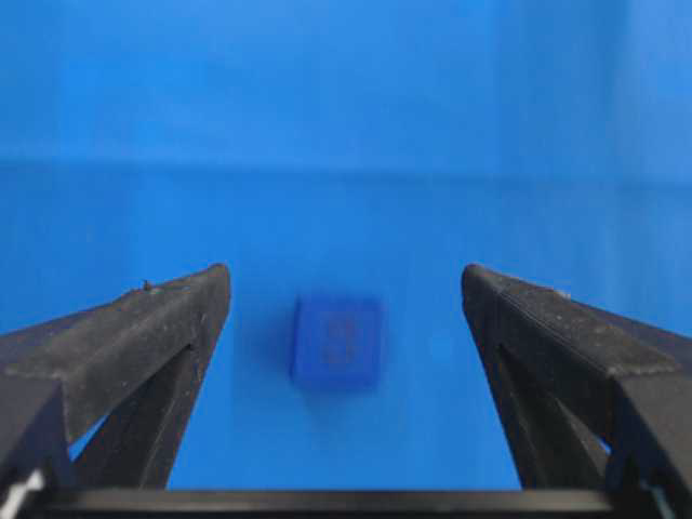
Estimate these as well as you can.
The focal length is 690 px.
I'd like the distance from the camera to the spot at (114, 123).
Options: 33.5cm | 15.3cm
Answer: 33.5cm
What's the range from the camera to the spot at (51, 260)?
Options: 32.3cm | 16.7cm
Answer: 32.3cm
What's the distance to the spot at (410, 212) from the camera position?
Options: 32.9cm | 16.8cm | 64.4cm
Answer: 32.9cm
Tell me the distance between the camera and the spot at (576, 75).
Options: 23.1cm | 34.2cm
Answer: 34.2cm
